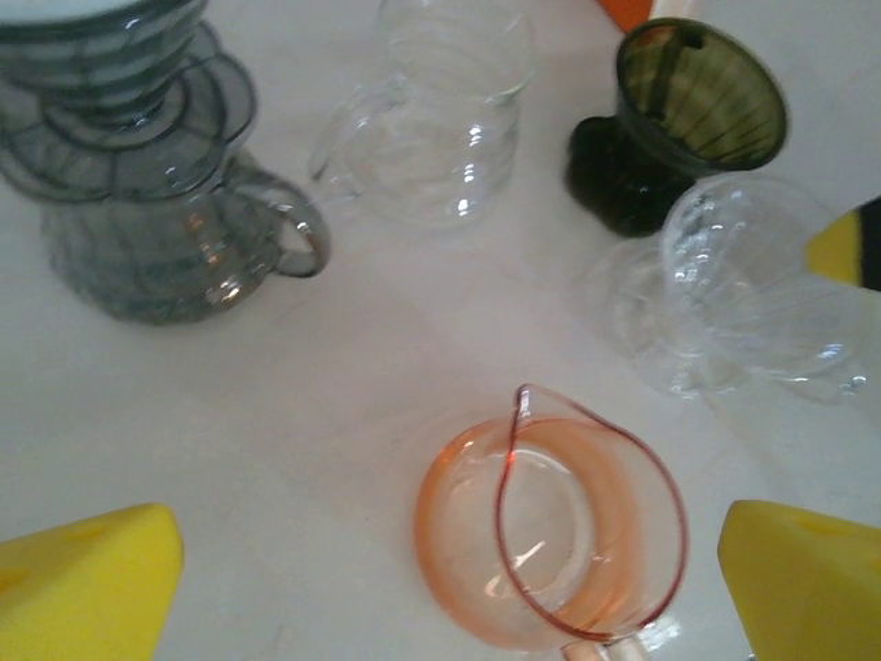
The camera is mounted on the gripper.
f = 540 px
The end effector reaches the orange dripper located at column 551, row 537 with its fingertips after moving 2.1 inches to the right, 5.5 inches down and 5.1 inches forward.
